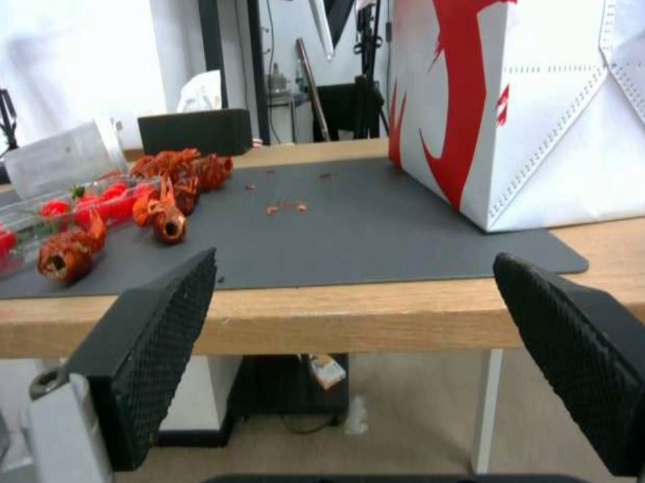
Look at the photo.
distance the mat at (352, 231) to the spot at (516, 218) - 14 cm
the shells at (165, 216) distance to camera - 31 cm
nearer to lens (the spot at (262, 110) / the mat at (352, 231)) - The mat at (352, 231)
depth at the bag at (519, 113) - 25 cm
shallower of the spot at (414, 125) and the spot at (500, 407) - The spot at (414, 125)
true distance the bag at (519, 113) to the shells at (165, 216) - 31 cm
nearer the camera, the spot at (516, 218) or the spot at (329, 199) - The spot at (516, 218)
